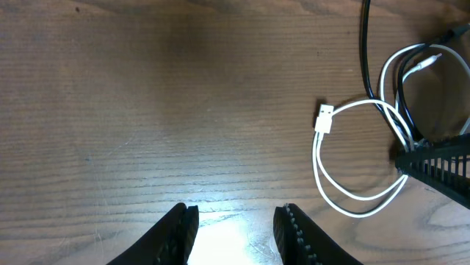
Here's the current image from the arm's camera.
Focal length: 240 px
Moving straight along its axis, the tool tip reaches the level of the plug at [324, 121] after 141 mm.
With respect to the fingers, the plug at [324, 121] is located on the right.
